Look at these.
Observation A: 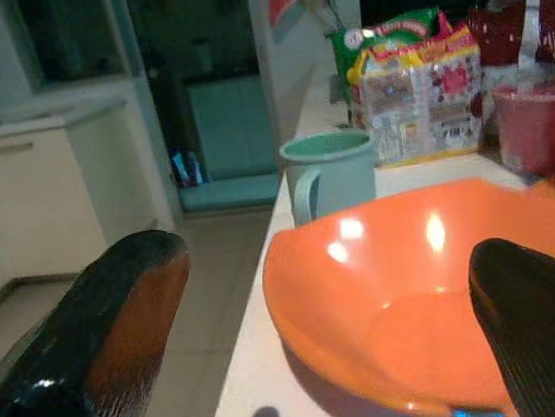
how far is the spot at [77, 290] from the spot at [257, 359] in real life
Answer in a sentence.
It's about 19.8 centimeters.
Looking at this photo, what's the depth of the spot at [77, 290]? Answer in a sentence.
The depth is 7.2 centimeters.
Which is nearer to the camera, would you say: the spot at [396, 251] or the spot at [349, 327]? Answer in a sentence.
That would be the spot at [349, 327].
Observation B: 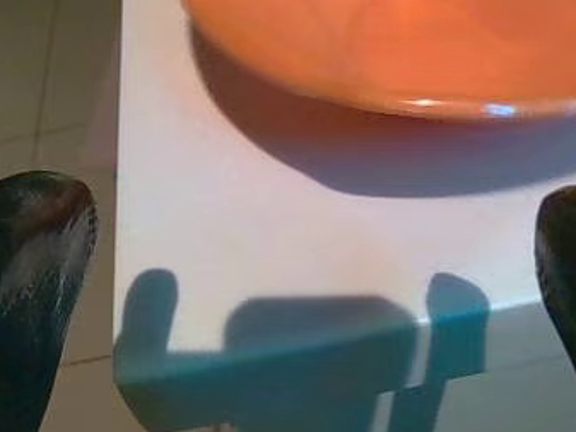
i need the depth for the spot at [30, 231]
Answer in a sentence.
The depth is 7.9 centimeters.
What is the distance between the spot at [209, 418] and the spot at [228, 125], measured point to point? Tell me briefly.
About 9.0 centimeters, straight-line.
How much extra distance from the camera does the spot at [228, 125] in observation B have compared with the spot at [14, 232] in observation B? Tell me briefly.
By about 14.9 centimeters.
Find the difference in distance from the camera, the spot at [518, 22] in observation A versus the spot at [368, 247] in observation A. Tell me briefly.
19.1 centimeters, approximately.
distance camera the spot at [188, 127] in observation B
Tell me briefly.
Maybe 22.8 centimeters.
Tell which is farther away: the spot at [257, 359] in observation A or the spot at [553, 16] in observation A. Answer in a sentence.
The spot at [553, 16] in observation A is the farther one.
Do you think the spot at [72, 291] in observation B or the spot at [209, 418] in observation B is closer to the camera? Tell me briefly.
Should be the spot at [72, 291] in observation B.
